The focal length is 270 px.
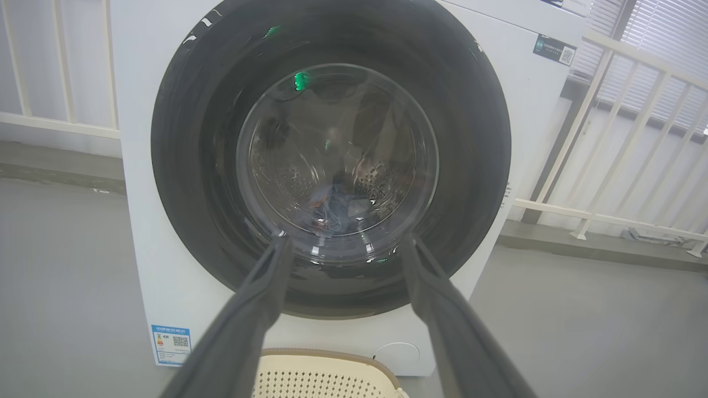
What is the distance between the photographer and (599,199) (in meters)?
1.305

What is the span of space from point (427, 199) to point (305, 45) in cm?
27.0

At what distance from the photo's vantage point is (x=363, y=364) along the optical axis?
0.463 metres

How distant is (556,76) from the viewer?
0.365 m

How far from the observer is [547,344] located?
2.489ft

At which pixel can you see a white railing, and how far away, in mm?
(625, 111), 1156 mm

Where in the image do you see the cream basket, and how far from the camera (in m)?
(332, 361), 0.463 m

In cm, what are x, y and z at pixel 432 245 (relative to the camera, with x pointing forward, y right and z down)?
(41.4, 12.1, 8.1)

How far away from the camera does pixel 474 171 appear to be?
0.374 metres

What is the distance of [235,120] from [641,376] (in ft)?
3.934

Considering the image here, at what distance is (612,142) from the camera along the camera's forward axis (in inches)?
47.56

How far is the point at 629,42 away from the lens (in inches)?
41.35

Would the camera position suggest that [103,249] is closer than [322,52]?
No

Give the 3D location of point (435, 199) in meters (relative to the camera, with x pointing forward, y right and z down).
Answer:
(0.405, 0.122, 0.010)

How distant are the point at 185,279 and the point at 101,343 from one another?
0.319 metres

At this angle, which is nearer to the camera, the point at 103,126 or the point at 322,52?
the point at 322,52

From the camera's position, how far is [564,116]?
117.8 cm

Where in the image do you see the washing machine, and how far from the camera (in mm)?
(139,221), 382 mm

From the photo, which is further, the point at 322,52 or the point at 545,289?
the point at 545,289

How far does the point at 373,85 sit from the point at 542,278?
1.113 meters
